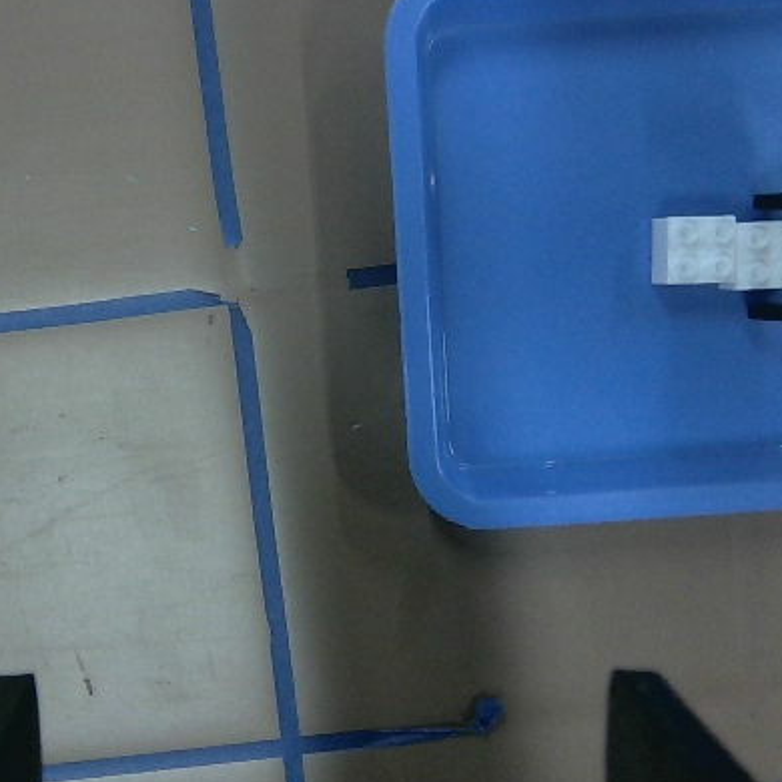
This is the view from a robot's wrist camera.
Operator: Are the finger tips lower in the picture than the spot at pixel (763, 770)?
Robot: no
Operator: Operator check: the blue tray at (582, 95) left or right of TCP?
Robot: right
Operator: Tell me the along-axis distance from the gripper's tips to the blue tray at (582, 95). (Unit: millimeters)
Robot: 312
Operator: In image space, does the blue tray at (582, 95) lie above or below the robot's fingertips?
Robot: above
